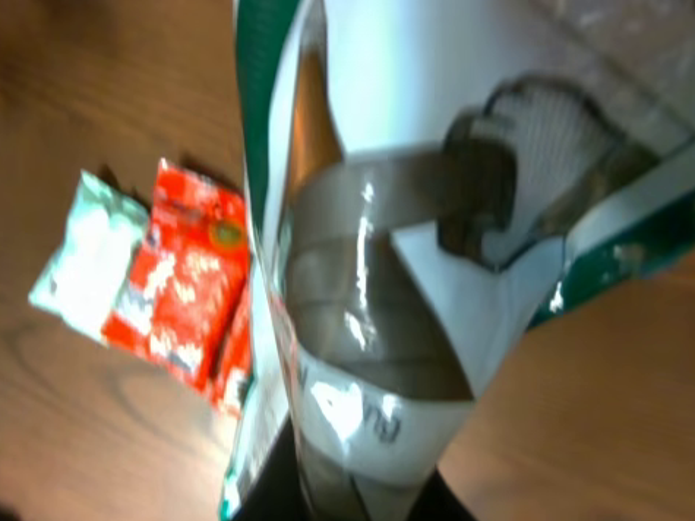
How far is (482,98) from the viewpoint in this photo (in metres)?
0.061

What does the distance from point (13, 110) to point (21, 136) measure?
0.028 m

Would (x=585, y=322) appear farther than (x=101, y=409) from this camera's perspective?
No

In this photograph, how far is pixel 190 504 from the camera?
16.19 inches

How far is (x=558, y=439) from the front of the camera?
368mm

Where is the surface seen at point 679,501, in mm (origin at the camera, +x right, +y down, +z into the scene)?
(246, 178, 354)

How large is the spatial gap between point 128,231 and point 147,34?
188 millimetres

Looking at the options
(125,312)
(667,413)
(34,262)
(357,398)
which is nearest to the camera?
(357,398)

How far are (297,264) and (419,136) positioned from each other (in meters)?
0.023

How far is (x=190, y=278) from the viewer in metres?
0.387

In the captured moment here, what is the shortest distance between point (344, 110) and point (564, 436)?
1.255 ft

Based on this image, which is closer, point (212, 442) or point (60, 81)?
point (212, 442)

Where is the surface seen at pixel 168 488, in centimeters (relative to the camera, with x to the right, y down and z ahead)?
(-15.8, 20.2, 41.5)

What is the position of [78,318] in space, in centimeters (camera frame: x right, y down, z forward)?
(-24.1, 5.2, 41.7)

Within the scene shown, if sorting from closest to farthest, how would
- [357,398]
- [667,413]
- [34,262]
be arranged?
[357,398] → [667,413] → [34,262]

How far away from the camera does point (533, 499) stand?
0.369 metres

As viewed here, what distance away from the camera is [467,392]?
0.065 metres

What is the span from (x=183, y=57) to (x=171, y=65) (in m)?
0.013

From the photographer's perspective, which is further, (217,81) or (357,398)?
(217,81)

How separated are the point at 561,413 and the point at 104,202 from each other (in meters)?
0.416

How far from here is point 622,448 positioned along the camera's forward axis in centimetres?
36.1

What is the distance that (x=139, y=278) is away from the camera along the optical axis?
39.7 cm

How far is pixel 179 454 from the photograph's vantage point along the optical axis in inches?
16.32
